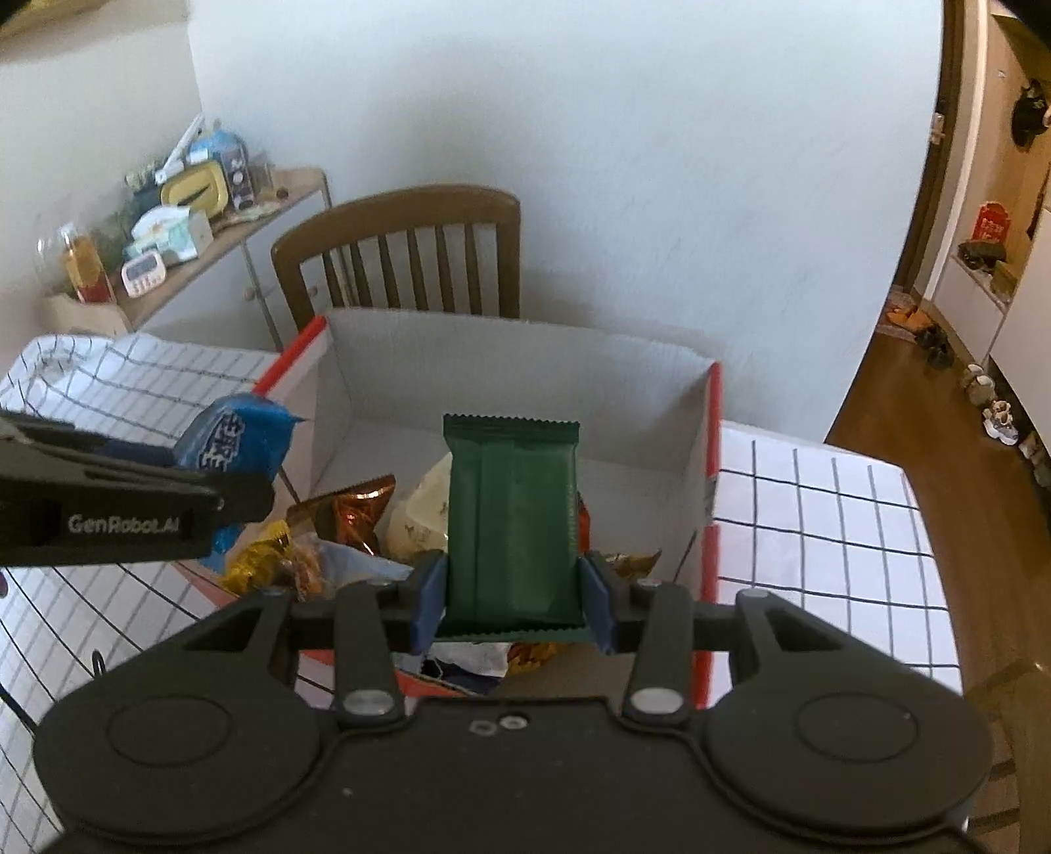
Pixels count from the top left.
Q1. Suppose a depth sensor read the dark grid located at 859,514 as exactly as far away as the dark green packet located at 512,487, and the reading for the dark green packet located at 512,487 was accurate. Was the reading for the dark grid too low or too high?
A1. too low

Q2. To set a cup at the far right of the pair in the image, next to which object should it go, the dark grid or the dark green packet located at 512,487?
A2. the dark grid

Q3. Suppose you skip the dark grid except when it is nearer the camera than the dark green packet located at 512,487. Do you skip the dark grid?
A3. yes

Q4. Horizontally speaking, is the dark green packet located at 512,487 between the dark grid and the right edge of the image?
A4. no

